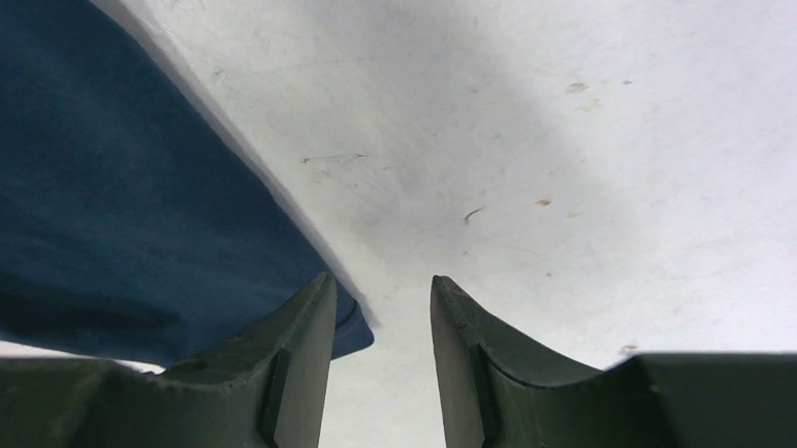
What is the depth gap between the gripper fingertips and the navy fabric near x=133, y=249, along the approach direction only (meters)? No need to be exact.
0.01
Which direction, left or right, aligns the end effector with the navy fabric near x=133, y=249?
left
